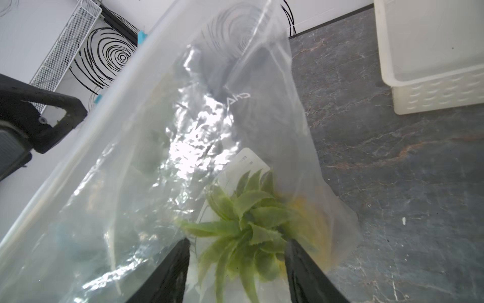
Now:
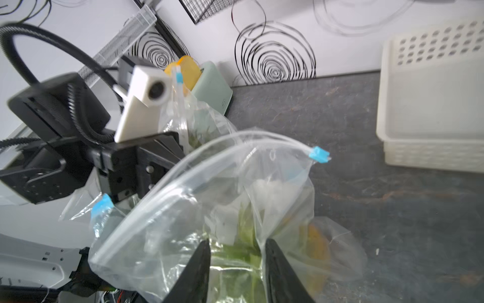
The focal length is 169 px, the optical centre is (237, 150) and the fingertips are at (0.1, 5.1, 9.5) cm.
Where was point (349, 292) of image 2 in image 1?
[378, 275]
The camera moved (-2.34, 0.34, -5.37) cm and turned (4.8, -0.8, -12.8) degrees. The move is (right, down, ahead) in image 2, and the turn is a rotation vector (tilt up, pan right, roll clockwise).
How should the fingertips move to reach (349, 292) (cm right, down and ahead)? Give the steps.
Same point in image 1: (378, 275)
Lens distortion: small
Without the rotation = (378, 275) rotated by (-4.8, 0.8, 12.8) degrees = (358, 332)
Parallax in y = 332 - 292 = 40 px
Pixels from centre = 332 - 150 = 182 px
Depth = (focal length × move down - pixels from centre × move ahead) / parallax = (169 × 0.34 - 182 × (-5.37)) / 40 = (57.46 - (-977.34)) / 40 = 1034.8 / 40 = 25.9 cm
Right of the camera ≈ 17.3 cm
Down from the camera ≈ 20.4 cm
From the fingertips = (right, down, depth) - fingertips = (17.3, 20.4, 25.9) - (0.1, 5.1, 9.5) = (17.2, 15.3, 16.4) cm
Between the fingers? no
